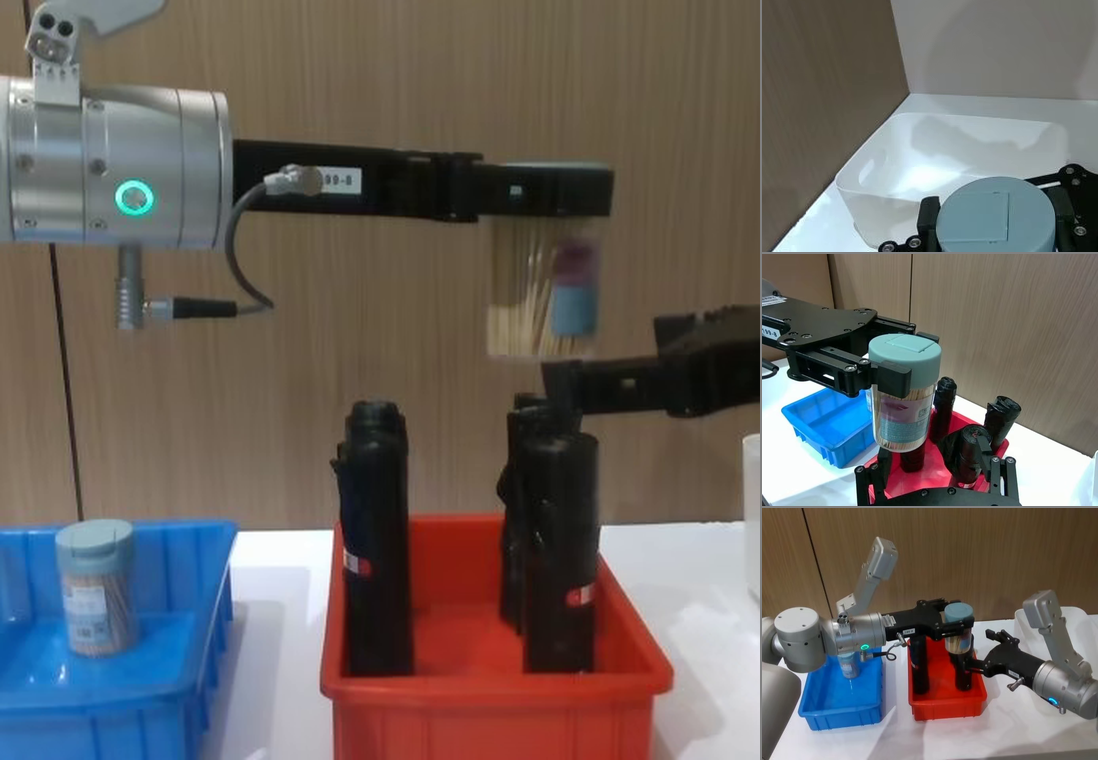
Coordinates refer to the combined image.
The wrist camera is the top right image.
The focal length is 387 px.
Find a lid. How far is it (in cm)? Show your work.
Position in the image: (996, 226)
Edge pixels: (937, 237), (1054, 231)
Size in the image = √((1054 - 937)² + (237 - 231)²) = 117 px
Real size ≈ 5.1 cm
Depth = focal length × real size / size in the image = 387 × 5.1 / 117 = 16.9 cm
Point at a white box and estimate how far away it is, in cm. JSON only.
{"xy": [958, 167], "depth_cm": 67.6}
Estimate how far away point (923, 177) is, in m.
0.676
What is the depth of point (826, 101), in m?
0.673
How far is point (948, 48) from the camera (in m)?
0.884
